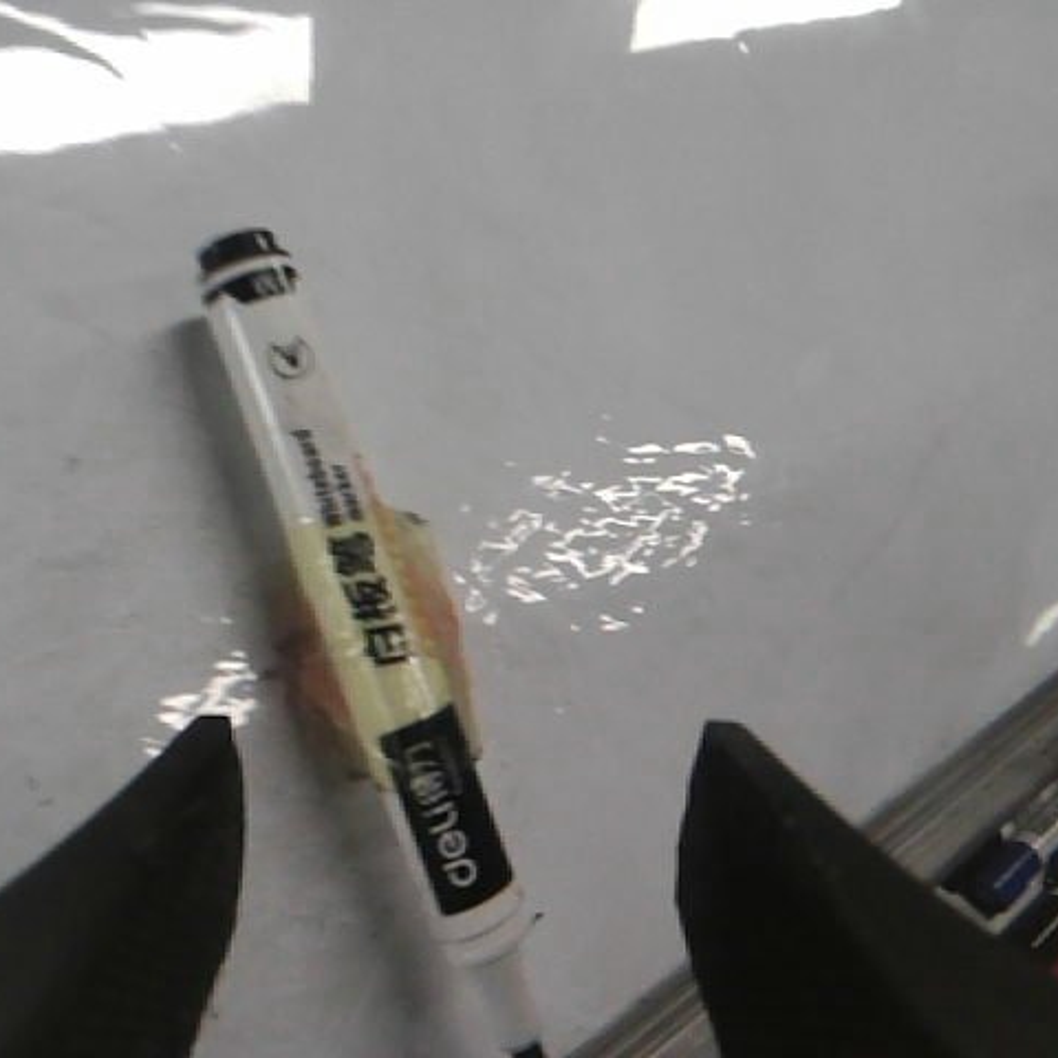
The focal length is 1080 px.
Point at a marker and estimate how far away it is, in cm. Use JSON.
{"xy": [344, 552], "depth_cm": 16.4}
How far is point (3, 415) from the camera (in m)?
0.163
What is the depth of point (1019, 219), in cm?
30.6
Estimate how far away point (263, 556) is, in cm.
17.9
